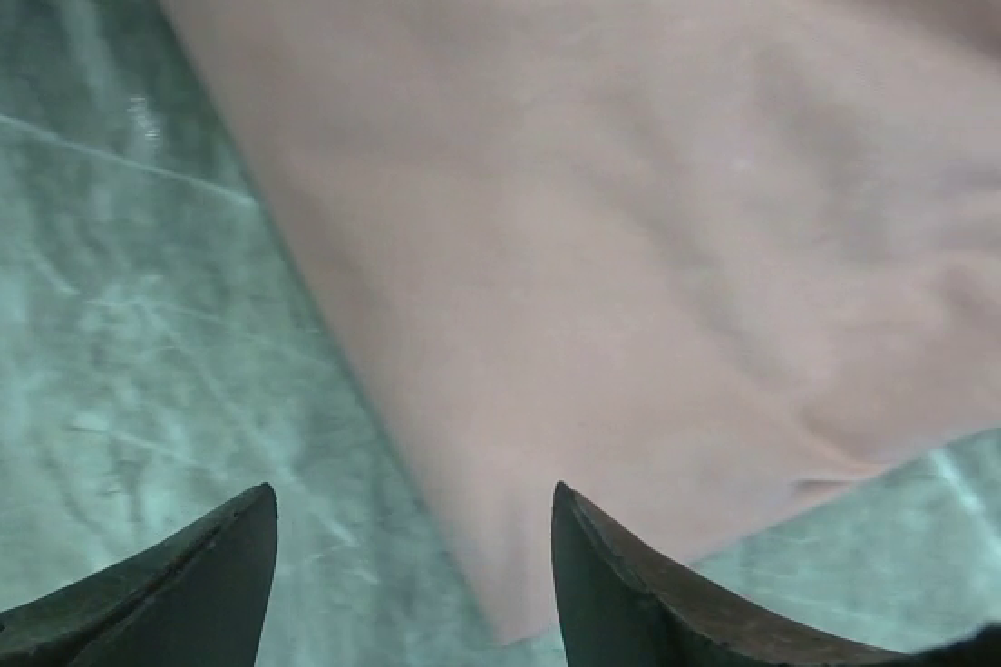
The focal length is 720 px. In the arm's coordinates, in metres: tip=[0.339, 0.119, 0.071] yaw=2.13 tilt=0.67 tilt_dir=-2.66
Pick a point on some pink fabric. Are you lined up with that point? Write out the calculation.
Pink fabric: pixel (651, 247)
Going straight down, the gripper lands at: (406, 437)
Offset right in the picture ≈ 0.069 m
Offset up in the picture ≈ 0.054 m
Picture right, in the arm's axes = (cos(yaw), sin(yaw)) = (cos(2.13), sin(2.13)) = (-0.531, 0.848)
Picture up, in the arm's axes = (-sin(yaw), cos(yaw)) = (-0.848, -0.531)
Move = offset right * picture right + offset up * picture up = 0.069 * (-0.531, 0.848) + 0.054 * (-0.848, -0.531) = (-0.082, 0.030) m
New position = tip + move = (0.339, 0.119) + (-0.082, 0.030) = (0.257, 0.149) m
Length of the move = sqrt((-0.082)^2 + 0.030^2) = 0.087 m
Lined up (within 0.02 m)? 0.087 >= 0.02, so no
